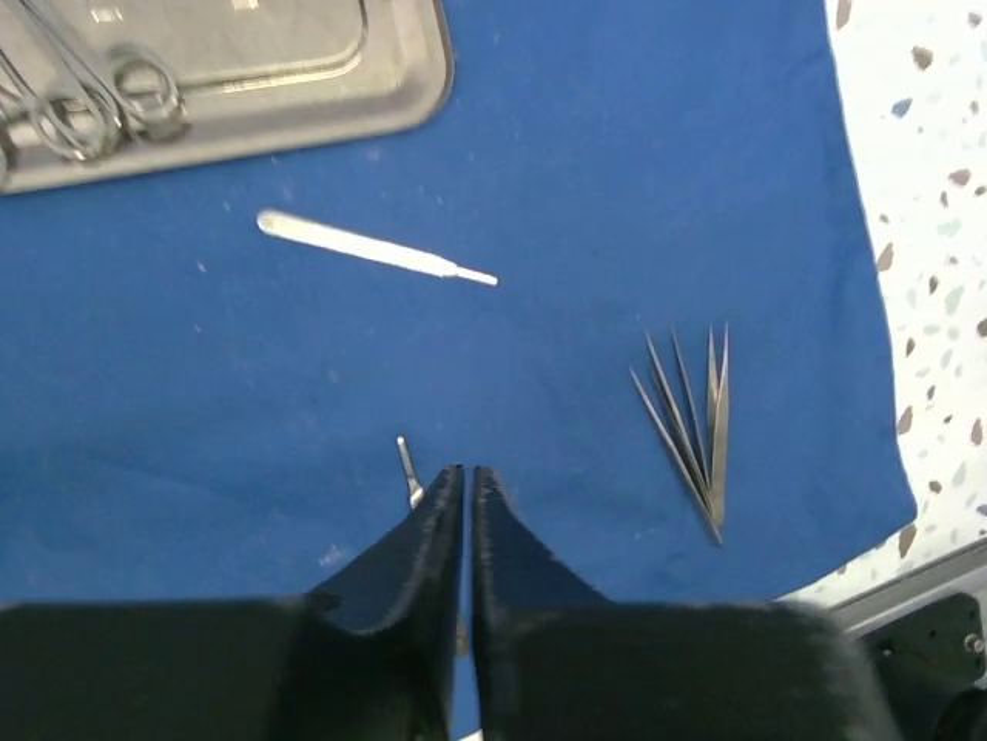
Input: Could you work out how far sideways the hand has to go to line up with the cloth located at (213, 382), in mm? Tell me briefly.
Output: 131 mm to the left, approximately.
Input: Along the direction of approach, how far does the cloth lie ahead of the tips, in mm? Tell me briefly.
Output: 111 mm along the approach axis.
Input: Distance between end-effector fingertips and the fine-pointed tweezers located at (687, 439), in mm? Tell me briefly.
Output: Looks like 257 mm.
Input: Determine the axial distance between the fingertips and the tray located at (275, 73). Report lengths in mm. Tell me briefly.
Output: Estimated 223 mm.
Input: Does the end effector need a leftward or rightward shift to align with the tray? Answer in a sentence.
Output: Pretty sure it's left.
